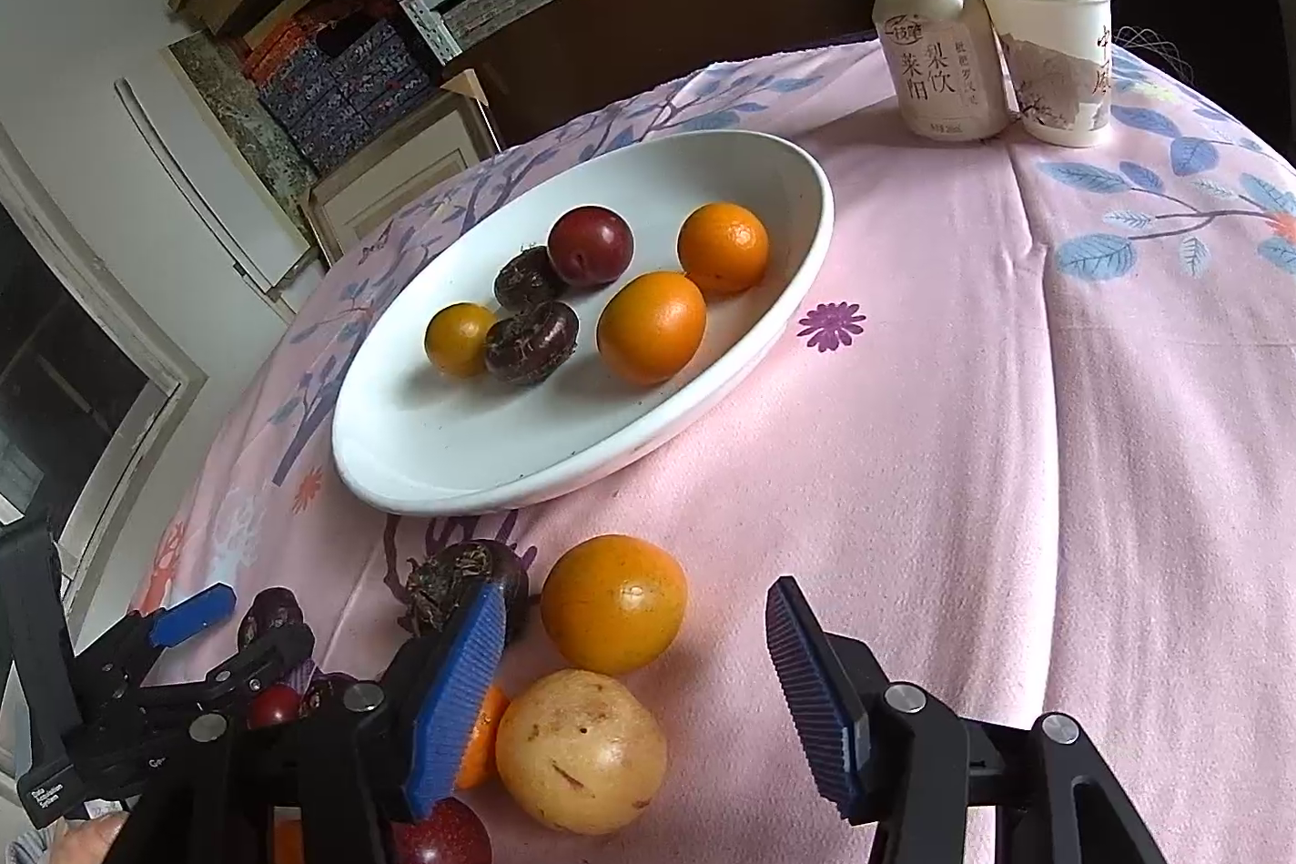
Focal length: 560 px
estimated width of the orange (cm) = 3.7
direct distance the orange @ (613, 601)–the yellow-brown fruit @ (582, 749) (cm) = 3.6
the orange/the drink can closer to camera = orange
